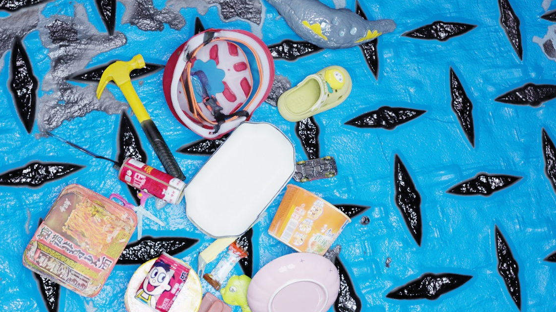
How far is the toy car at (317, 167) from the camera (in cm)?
101.3
